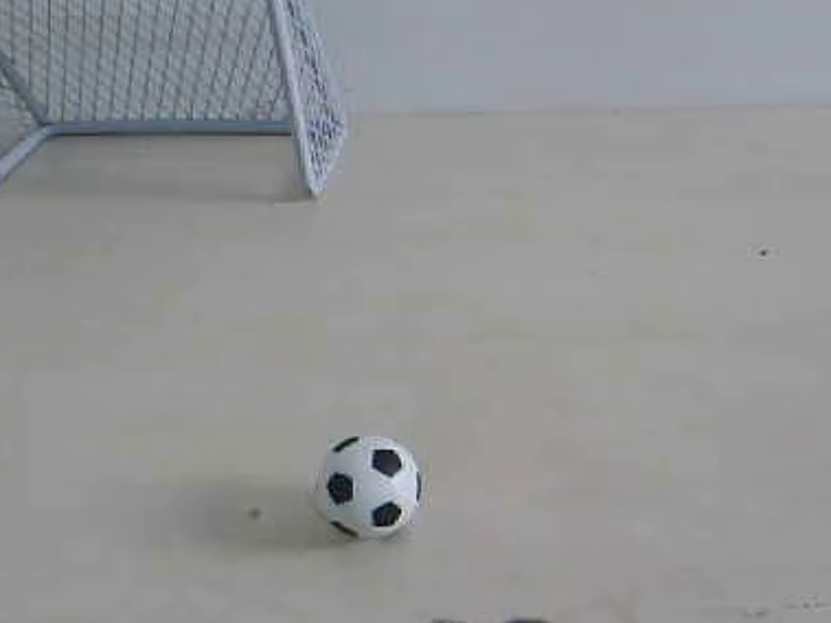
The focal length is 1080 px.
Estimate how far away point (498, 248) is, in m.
0.536
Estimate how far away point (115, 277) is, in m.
0.537
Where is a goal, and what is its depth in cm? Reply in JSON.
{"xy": [121, 66], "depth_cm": 65.0}
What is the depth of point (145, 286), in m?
0.529
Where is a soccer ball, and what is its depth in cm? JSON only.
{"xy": [371, 485], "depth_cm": 35.4}
